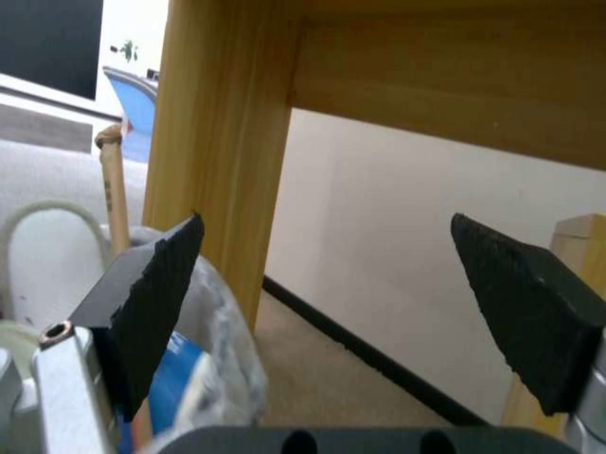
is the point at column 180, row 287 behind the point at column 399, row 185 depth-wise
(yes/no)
no
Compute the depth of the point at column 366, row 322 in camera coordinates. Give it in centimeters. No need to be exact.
99 centimetres
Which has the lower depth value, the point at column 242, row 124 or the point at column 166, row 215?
the point at column 166, row 215
